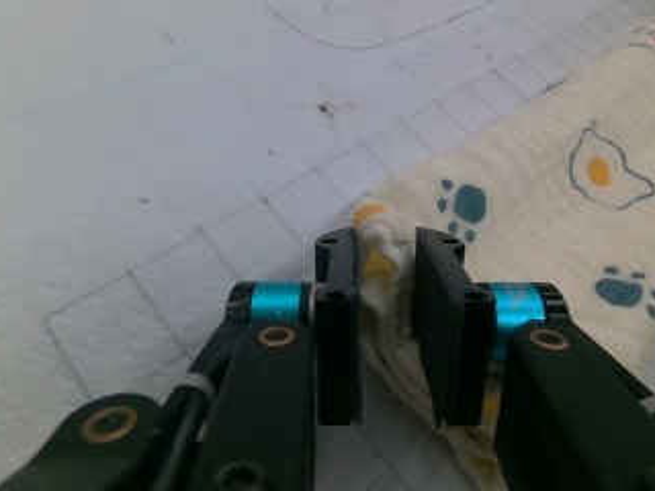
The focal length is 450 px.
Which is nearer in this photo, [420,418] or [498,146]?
[420,418]

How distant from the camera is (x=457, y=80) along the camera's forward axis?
173mm

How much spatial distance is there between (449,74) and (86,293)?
0.486ft

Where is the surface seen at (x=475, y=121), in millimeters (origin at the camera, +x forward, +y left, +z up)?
(163, -55, 46)

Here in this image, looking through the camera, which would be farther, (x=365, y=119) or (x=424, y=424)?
(x=365, y=119)

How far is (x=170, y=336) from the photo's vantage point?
0.102 m

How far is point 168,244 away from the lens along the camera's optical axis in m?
0.113

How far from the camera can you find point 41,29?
140mm

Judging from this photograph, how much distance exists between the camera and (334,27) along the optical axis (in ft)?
0.567

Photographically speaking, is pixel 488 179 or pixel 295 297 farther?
pixel 488 179

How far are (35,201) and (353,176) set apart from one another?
8.5 cm

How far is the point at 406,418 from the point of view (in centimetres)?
10.1

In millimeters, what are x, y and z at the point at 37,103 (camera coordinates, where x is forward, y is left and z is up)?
(126, 81, 40)

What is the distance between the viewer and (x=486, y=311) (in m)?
0.073

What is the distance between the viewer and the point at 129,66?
0.140 meters

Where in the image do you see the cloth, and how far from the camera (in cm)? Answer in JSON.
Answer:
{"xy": [522, 185], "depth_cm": 13.2}

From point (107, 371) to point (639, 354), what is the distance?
126 millimetres
